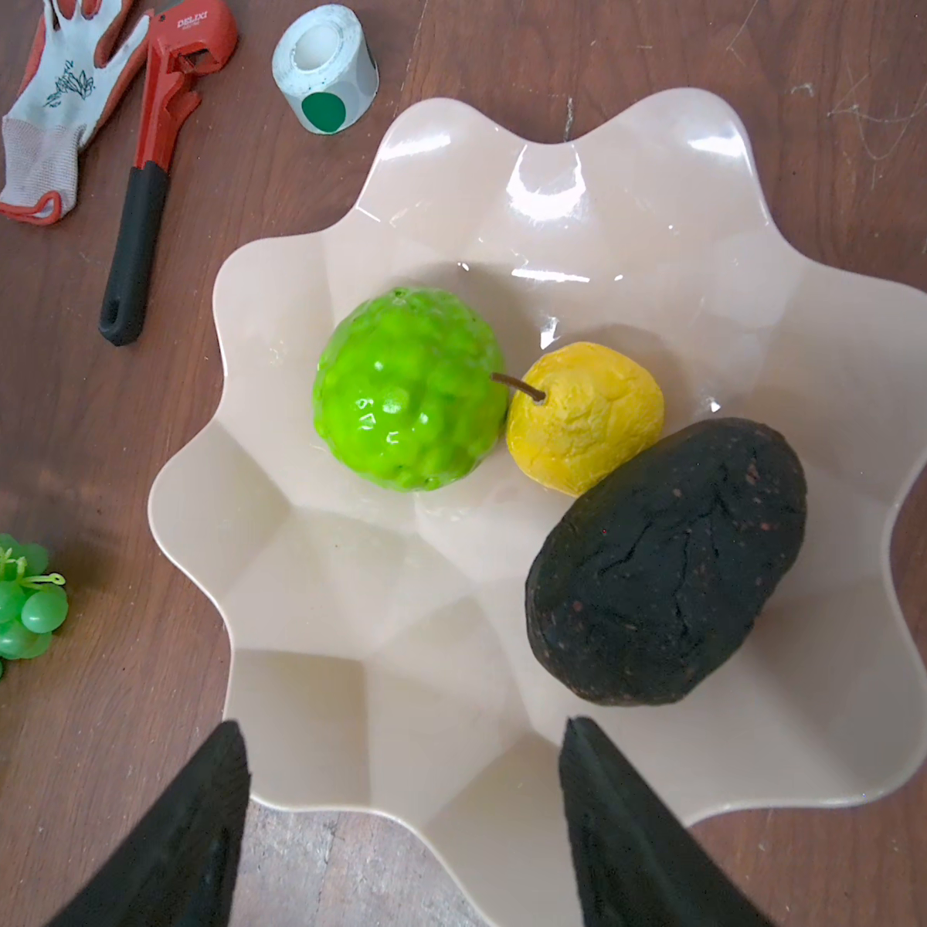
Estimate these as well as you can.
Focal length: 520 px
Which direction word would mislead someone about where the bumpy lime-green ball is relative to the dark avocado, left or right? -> Right.
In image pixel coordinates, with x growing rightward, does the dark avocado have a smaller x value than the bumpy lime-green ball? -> No.
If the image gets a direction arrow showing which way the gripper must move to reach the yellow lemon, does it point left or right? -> Right.
